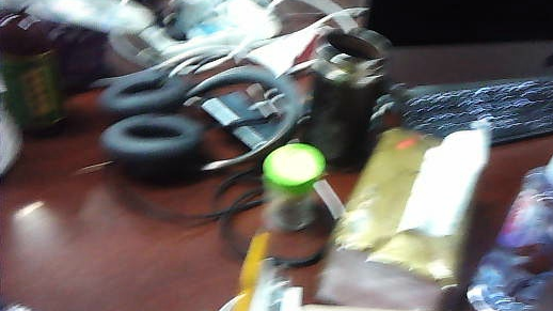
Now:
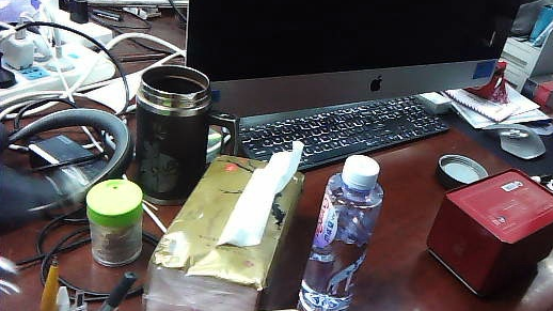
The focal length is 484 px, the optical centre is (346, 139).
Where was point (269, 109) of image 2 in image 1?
[438, 80]
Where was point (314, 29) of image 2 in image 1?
out of view
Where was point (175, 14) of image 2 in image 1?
out of view
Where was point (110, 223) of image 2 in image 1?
[289, 190]
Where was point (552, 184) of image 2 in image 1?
out of view
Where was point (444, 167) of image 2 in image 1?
out of view
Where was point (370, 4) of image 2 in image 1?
out of view
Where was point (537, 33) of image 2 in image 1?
out of view
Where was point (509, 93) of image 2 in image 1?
out of view
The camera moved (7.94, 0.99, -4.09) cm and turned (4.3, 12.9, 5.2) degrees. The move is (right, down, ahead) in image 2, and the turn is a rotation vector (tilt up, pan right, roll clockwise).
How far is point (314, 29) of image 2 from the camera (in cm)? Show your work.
In image 1: out of view, so can't triangulate
Depth by eye ~ 68.5 cm
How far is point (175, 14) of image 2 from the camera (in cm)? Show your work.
In image 1: out of view, so can't triangulate
Depth by eye ~ 112.2 cm
